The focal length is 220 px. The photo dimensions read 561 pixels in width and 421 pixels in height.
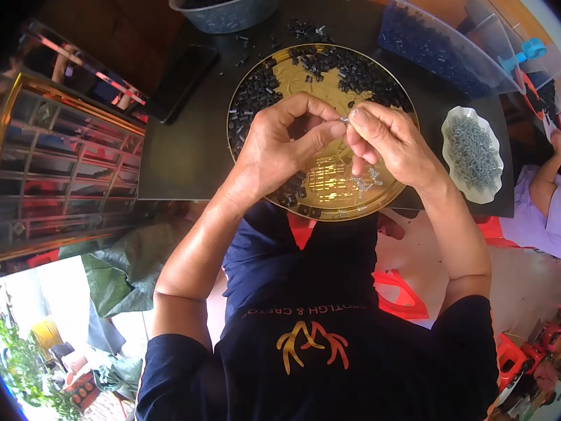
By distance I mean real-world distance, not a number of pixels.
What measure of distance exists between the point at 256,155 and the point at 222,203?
0.062 metres

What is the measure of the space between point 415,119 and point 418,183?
18.7cm

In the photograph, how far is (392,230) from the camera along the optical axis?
976 mm

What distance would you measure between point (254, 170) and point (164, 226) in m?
0.652

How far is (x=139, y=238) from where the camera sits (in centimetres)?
63.1

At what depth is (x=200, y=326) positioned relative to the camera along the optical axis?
258mm

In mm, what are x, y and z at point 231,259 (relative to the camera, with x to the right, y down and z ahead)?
(-110, 109, 468)

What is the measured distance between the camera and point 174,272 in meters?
0.259

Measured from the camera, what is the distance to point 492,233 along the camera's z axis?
1.840 feet

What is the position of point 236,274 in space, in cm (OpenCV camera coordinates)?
(-10.0, 14.2, 46.1)

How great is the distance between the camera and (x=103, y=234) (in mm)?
591

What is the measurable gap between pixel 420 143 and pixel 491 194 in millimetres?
291

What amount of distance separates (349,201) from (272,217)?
0.208m

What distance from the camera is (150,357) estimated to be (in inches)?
6.71

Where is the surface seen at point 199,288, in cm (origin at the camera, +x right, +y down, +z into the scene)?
(-11.6, 10.8, 27.7)

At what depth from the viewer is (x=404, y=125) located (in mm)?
168

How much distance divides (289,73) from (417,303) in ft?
2.802

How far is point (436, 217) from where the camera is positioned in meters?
0.229
